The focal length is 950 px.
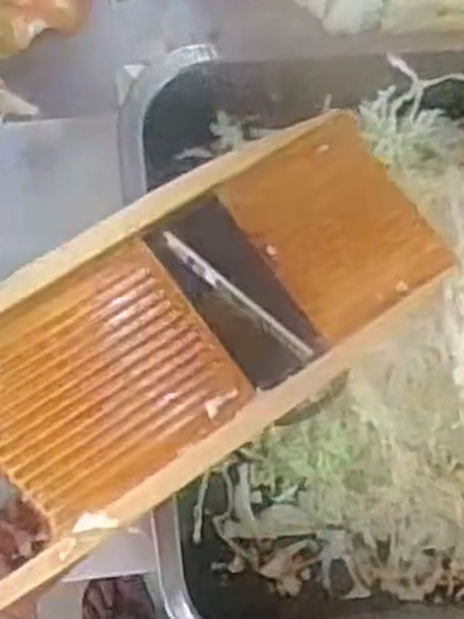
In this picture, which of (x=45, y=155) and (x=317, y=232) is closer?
(x=317, y=232)

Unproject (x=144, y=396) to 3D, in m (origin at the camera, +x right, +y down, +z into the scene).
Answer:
(-0.035, 0.035, 0.377)

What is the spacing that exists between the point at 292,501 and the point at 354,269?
18.9 cm

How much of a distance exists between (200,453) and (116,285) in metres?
0.076

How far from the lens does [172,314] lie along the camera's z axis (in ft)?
1.278

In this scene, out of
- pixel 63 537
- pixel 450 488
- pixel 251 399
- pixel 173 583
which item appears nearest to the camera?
pixel 63 537

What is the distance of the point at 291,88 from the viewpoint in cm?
58.5

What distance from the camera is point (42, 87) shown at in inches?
23.85

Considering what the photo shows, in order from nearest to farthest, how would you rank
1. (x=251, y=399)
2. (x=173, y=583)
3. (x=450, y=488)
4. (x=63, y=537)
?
(x=63, y=537) → (x=251, y=399) → (x=173, y=583) → (x=450, y=488)

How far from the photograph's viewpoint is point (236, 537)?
0.546 metres

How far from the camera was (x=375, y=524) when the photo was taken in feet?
1.808

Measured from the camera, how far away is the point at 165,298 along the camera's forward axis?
1.279ft

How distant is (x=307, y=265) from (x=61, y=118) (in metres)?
0.251

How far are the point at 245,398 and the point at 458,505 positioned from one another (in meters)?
0.220

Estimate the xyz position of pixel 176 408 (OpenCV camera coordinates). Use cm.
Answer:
(-2.2, 4.0, 37.9)

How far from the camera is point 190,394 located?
382 millimetres

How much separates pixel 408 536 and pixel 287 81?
0.279m

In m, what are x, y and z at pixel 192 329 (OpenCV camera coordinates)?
(-0.016, 0.009, 0.390)

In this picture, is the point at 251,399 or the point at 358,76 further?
the point at 358,76

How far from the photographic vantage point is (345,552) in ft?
1.811

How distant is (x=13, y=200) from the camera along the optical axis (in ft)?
1.947

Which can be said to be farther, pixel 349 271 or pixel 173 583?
pixel 173 583

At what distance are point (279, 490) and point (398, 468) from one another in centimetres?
7.2
